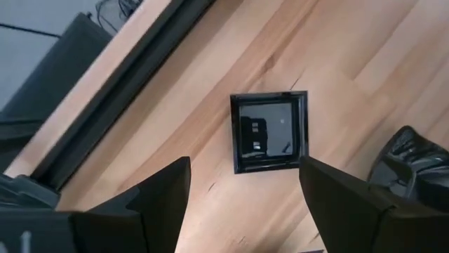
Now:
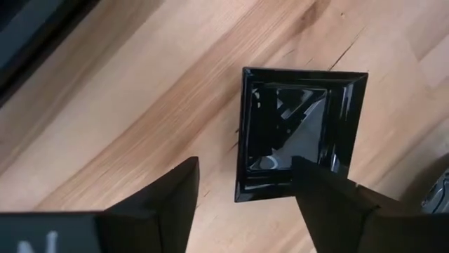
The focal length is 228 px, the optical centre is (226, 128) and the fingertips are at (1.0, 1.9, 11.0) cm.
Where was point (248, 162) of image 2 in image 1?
[242, 152]
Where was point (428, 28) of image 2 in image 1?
[352, 60]
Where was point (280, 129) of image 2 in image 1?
[261, 131]
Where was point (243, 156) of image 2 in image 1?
[237, 149]
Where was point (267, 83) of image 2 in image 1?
[248, 102]
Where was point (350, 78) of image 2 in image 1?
[297, 94]
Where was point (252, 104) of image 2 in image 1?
[240, 116]
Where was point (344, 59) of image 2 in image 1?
[297, 84]
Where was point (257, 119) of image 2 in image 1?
[244, 123]
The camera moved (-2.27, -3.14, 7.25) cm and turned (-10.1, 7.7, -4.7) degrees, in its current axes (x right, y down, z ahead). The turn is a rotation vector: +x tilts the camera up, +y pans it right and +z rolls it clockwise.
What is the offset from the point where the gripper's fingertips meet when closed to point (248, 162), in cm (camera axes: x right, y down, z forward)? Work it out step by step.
Same point in image 1: (242, 152)
Lens distortion: small
Without the rotation = (242, 152) rotated by (10.1, -7.7, 4.7) degrees = (211, 112)
Shift in y = 112 - 162 = -50 px
Pixels from centre = 112 - 128 = -16 px
Depth = (focal length · move down - pixels from centre · move ahead) / shift = (228 · (-3.14) - (-16) · 7.25) / (-50) = (-715.92 - (-116)) / (-50) = -599.92 / (-50) = 12.0 cm
Right of the camera = (x - centre x) · depth / focal length = (248 - 226) · 12.0 / 228 = 1.2 cm
Down from the camera = (y - centre y) · depth / focal length = (162 - 128) · 12.0 / 228 = 1.8 cm
Offset = (right, down, depth) - fingertips = (1.2, 1.8, 12.0) - (1.0, 1.9, 11.0) = (0.2, -0.1, 1.0) cm
Between the fingers? maybe
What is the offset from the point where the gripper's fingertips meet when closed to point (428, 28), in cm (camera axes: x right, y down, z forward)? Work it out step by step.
Same point in image 1: (352, 60)
Lens distortion: small
Without the rotation = (352, 60) rotated by (10.1, -7.7, 4.7) degrees = (328, 29)
Shift in x = 328 - 428 = -100 px
Pixels from centre = 328 - 226 = 102 px
Depth = (focal length · move right - pixels from centre · move ahead) / shift = (228 · (-2.27) - 102 · 7.25) / (-100) = (-517.56 - 739.5) / (-100) = -1257.06 / (-100) = 12.6 cm
Right of the camera ≈ 11.3 cm
Down from the camera ≈ -5.6 cm
Offset = (right, down, depth) - fingertips = (11.3, -5.6, 12.6) - (1.0, 1.9, 11.0) = (10.3, -7.5, 1.6) cm
Between the fingers? no
